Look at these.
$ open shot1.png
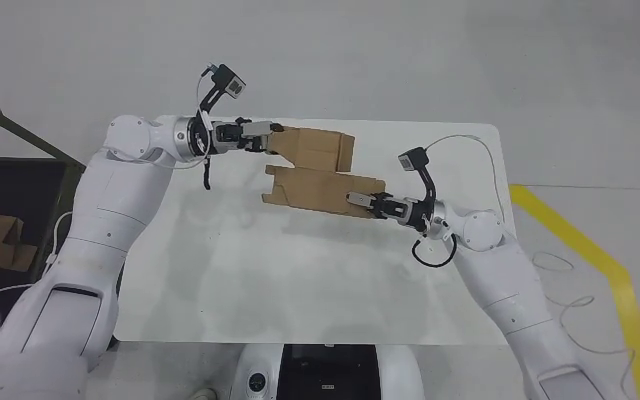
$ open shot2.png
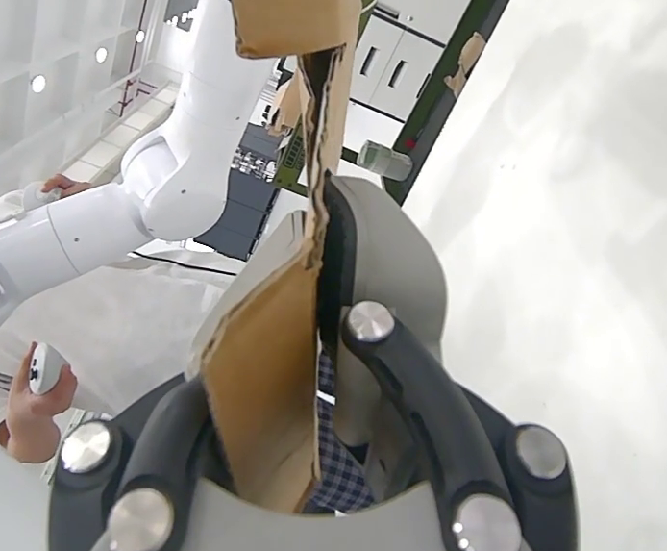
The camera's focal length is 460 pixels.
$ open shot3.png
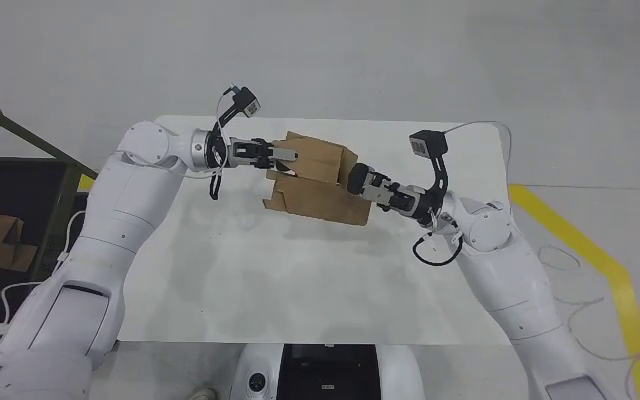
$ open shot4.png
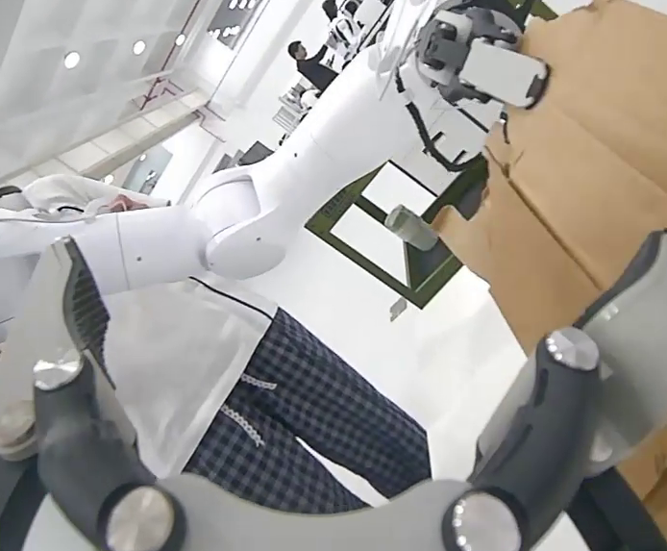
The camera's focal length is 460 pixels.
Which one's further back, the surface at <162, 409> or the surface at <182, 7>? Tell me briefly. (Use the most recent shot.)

It's the surface at <182, 7>.

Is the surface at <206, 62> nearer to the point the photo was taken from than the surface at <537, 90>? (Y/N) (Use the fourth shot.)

N.

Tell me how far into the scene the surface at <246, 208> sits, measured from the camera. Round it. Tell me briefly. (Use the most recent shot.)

48 centimeters from the camera.

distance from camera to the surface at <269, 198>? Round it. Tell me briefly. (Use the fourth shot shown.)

46 centimeters from the camera.

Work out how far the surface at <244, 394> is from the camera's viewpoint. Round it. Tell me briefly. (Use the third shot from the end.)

8 centimeters or so.

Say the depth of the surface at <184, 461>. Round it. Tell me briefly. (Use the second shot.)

7 centimeters.

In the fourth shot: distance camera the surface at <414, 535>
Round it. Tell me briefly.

The surface at <414, 535> sits about 6 centimeters away.

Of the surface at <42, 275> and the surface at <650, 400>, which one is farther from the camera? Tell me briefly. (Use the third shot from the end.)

Looks like the surface at <42, 275>.

